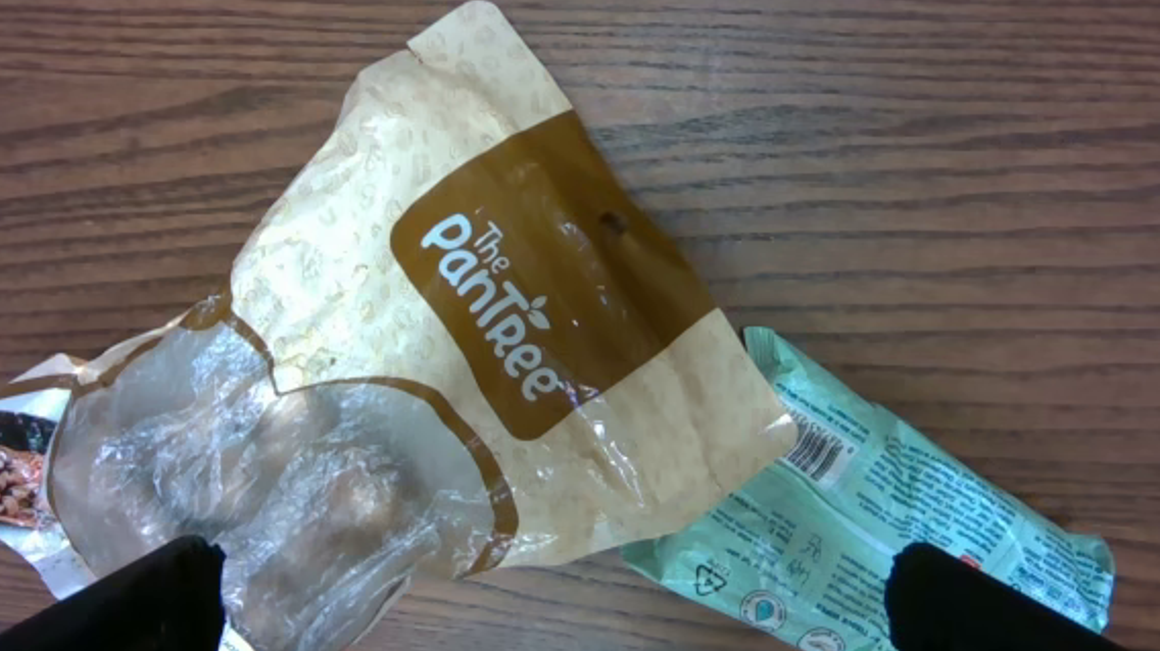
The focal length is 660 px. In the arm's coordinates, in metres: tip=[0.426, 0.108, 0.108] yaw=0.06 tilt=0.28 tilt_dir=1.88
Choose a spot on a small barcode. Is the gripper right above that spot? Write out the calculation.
Small barcode: at (815, 454)
Where the gripper would land: (593, 420)
Offset right in the image ≈ 0.060 m
Offset up in the image ≈ -0.013 m
Image right, in the arm's axes = (cos(yaw), sin(yaw)) = (cos(0.06), sin(0.06)) = (0.998, 0.060)
Image up, in the arm's axes = (-sin(yaw), cos(yaw)) = (-0.060, 0.998)
Move = offset right * image right + offset up * image up = 0.060 * (0.998, 0.060) + (-0.013) * (-0.060, 0.998) = (0.061, -0.009) m
Target = tip + move = (0.426, 0.108) + (0.061, -0.009) = (0.487, 0.099) m
Distance to move = sqrt(0.061^2 + (-0.009)^2) = 0.062 m
Lined up (within 0.02 m)? 0.062 >= 0.02, so no
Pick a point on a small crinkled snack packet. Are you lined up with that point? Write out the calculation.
Small crinkled snack packet: at (458, 396)
Where the gripper would land: (593, 420)
Offset right in the image ≈ -0.035 m
Offset up in the image ≈ 0.005 m
Image right, in the arm's axes = (cos(yaw), sin(yaw)) = (cos(0.06), sin(0.06)) = (0.998, 0.060)
Image up, in the arm's axes = (-sin(yaw), cos(yaw)) = (-0.060, 0.998)
Move = offset right * image right + offset up * image up = -0.035 * (0.998, 0.060) + 0.005 * (-0.060, 0.998) = (-0.035, 0.003) m
Target = tip + move = (0.426, 0.108) + (-0.035, 0.003) = (0.391, 0.111) m
Distance to move = sqrt((-0.035)^2 + 0.003^2) = 0.035 m
Lined up (within 0.02 m)? 0.035 >= 0.02, so no
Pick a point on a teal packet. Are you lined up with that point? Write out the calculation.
Teal packet: at (779, 560)
Where the gripper would land: (593, 420)
Offset right in the image ≈ 0.052 m
Offset up in the image ≈ -0.043 m
Image right, in the arm's axes = (cos(yaw), sin(yaw)) = (cos(0.06), sin(0.06)) = (0.998, 0.060)
Image up, in the arm's axes = (-sin(yaw), cos(yaw)) = (-0.060, 0.998)
Move = offset right * image right + offset up * image up = 0.052 * (0.998, 0.060) + (-0.043) * (-0.060, 0.998) = (0.054, -0.040) m
Target = tip + move = (0.426, 0.108) + (0.054, -0.040) = (0.480, 0.068) m
Distance to move = sqrt(0.054^2 + (-0.040)^2) = 0.067 m
Lined up (within 0.02 m)? 0.067 >= 0.02, so no
